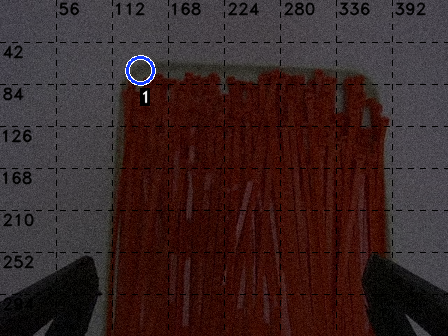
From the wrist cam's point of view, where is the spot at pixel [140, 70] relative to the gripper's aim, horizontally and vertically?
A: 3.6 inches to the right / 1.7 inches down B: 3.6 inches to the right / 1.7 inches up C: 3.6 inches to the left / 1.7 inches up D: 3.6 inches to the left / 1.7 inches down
C
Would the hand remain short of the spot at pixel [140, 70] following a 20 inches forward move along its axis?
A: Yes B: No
B
